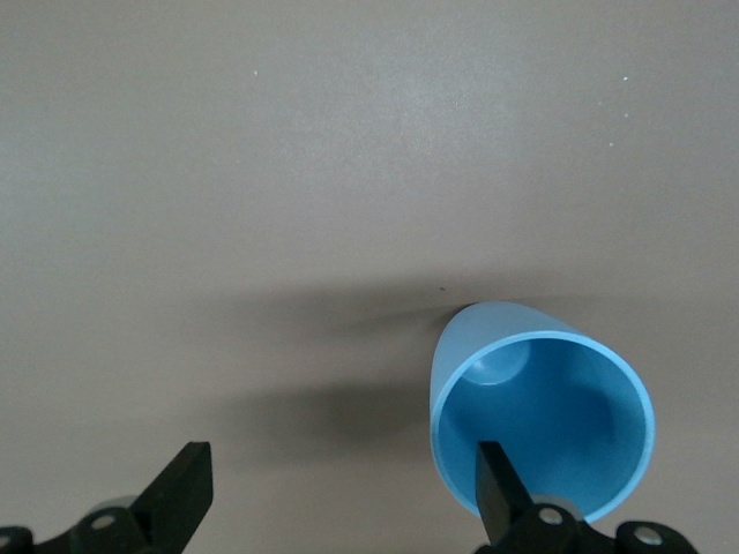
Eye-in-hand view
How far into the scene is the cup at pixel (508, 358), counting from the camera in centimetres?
~25.0 cm
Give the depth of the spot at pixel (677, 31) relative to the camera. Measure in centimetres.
~21.3 cm
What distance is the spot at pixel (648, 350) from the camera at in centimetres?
~24.8 cm
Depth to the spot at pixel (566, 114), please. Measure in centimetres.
~22.4 cm
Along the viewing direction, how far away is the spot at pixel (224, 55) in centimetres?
~22.4 cm
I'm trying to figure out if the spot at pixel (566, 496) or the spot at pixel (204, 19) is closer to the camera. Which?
the spot at pixel (566, 496)
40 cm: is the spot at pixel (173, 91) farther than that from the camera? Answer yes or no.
no
